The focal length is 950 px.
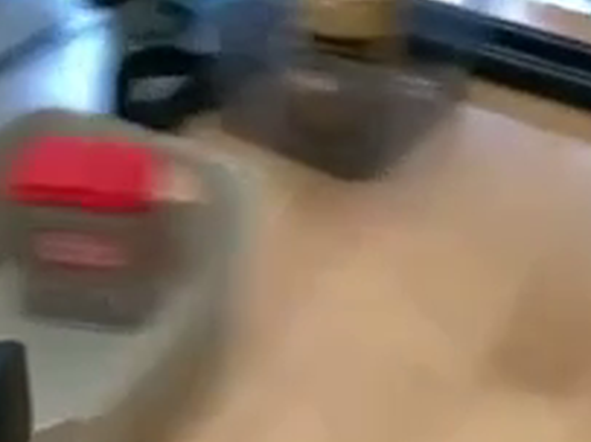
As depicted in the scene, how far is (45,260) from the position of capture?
44.1 centimetres

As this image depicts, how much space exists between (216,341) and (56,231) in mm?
95

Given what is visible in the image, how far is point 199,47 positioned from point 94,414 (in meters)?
0.341

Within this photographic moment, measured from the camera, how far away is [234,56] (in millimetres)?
589

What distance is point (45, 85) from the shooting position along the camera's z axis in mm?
2360

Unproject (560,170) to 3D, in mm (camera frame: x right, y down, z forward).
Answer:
(172, -33, 629)

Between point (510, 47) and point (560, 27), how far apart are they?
0.215 ft

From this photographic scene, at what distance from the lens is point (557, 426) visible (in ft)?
1.462

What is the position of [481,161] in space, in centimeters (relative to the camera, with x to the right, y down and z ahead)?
(12.0, -3.9, 62.7)

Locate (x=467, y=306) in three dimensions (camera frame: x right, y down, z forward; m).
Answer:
(0.090, 0.046, 0.507)

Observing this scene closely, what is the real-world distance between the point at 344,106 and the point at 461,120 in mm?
131

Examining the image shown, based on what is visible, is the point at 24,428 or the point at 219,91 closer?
the point at 24,428

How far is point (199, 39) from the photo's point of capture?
2.070 ft

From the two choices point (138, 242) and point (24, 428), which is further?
point (138, 242)

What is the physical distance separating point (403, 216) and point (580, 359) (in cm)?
13.7

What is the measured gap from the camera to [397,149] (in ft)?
1.999

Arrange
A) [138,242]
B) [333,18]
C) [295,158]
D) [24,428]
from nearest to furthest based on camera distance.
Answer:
[24,428] → [138,242] → [333,18] → [295,158]

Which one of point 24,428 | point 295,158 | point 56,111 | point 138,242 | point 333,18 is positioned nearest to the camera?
point 24,428

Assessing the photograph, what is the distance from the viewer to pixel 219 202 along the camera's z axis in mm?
452

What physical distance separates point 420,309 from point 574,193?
0.166 m

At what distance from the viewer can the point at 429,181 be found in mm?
602

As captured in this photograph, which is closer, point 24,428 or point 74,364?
point 24,428

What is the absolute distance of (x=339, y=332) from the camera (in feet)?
1.581
